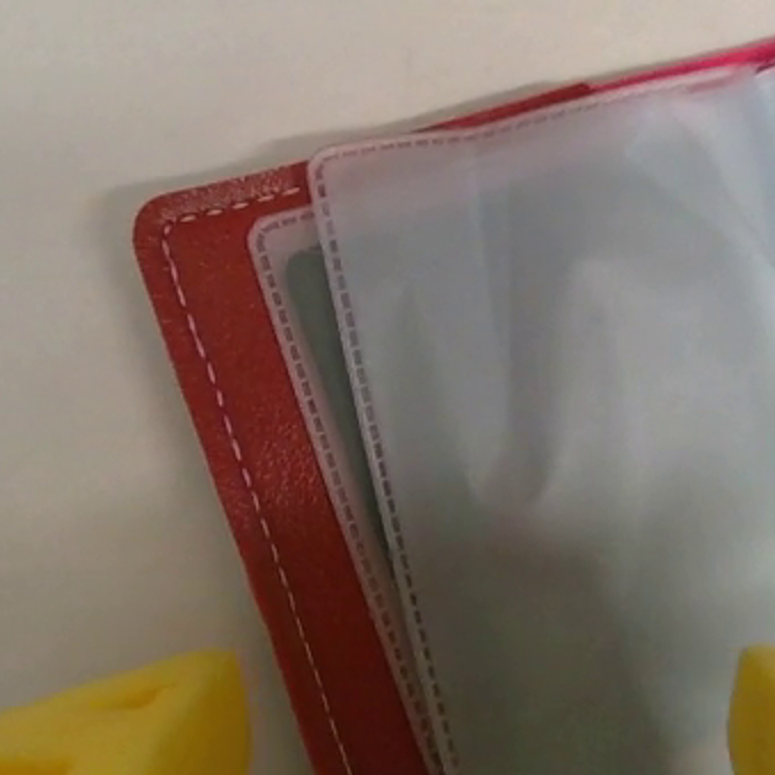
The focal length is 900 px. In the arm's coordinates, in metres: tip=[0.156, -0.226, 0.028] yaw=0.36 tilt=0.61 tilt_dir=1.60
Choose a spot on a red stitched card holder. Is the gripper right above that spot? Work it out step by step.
Red stitched card holder: pixel (206, 243)
Spot straight below the gripper: (467, 668)
Offset right in the picture ≈ -0.030 m
Offset up in the picture ≈ 0.050 m
Picture right, in the arm's axes = (cos(yaw), sin(yaw)) = (cos(0.36), sin(0.36)) = (0.936, 0.352)
Picture up, in the arm's axes = (-sin(yaw), cos(yaw)) = (-0.352, 0.936)
Move = offset right * picture right + offset up * picture up = -0.030 * (0.936, 0.352) + 0.050 * (-0.352, 0.936) = (-0.046, 0.036) m
New position = tip + move = (0.156, -0.226) + (-0.046, 0.036) = (0.110, -0.190) m
Distance to move = sqrt((-0.046)^2 + 0.036^2) = 0.058 m
Lined up (within 0.02 m)? 0.058 >= 0.02, so no
